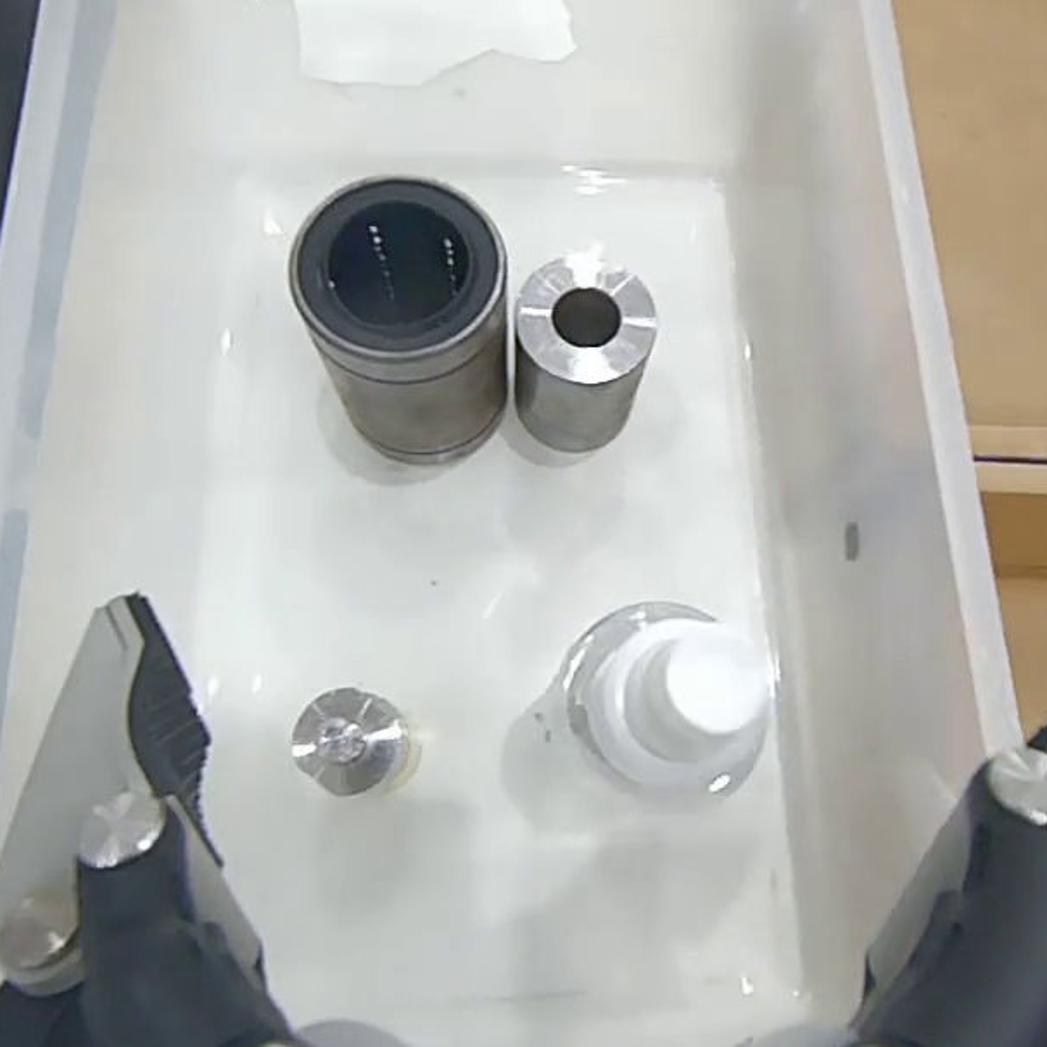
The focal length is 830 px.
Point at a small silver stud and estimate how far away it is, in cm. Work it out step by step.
Location: (346, 736)
Opposite edges: (292, 756), (408, 727)
Size in the image = sqrt((408 - 292)^2 + (756 - 727)^2) = 120 px
True size ≈ 2.6 cm
Distance from the camera = focal length * true size / size in the image = 830 * 2.6 / 120 = 18.0 cm
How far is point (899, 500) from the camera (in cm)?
18.4
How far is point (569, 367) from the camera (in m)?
0.22
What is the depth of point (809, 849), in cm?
23.6
